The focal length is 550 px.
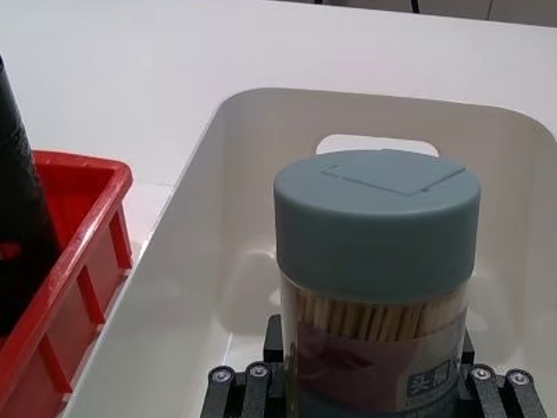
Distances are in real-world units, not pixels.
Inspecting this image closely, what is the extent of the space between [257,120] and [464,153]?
135mm

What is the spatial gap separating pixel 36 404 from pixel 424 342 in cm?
22.6

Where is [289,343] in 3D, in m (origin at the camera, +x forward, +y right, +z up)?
(0.142, 0.003, -0.035)

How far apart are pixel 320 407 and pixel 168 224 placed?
0.13 metres

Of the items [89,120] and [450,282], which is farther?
[89,120]

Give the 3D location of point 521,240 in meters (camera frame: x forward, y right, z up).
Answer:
(0.332, 0.154, -0.020)

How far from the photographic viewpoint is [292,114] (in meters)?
0.34

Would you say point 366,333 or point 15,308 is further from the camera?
point 15,308

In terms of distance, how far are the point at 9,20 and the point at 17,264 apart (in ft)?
1.82

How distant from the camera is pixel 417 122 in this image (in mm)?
336

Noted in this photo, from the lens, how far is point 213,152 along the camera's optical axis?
0.31m

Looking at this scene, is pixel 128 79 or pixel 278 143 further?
pixel 128 79

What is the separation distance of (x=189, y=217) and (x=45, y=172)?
135 mm

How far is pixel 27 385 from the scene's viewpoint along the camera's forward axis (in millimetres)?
269

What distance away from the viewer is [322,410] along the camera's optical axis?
138mm

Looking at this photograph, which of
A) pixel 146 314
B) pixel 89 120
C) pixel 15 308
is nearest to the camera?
pixel 146 314

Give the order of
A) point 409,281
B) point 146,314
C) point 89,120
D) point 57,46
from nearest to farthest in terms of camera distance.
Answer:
1. point 409,281
2. point 146,314
3. point 89,120
4. point 57,46

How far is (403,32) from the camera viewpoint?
2.434ft

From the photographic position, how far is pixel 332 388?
0.13 metres

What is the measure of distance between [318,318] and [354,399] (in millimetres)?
22

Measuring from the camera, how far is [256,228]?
1.254 feet

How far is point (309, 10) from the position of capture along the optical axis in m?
0.79

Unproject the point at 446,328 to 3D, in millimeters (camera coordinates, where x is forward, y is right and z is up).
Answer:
(127, 40, -28)
